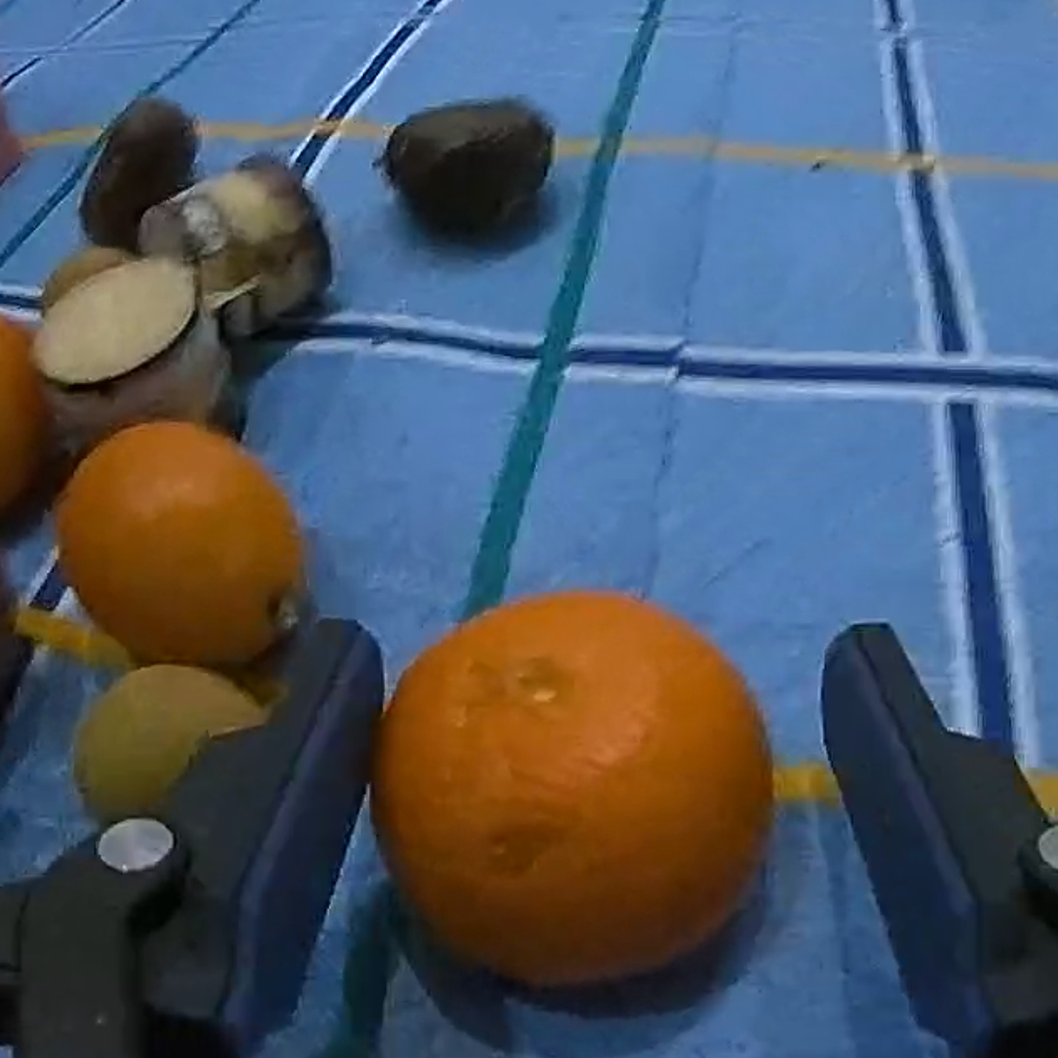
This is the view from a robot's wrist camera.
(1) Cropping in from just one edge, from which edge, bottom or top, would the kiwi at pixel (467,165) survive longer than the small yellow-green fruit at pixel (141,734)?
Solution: bottom
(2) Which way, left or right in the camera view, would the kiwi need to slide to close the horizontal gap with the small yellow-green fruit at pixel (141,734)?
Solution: left
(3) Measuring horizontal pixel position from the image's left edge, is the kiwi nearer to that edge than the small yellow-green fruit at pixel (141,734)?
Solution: no
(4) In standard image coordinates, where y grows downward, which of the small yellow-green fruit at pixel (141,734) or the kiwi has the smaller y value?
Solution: the kiwi
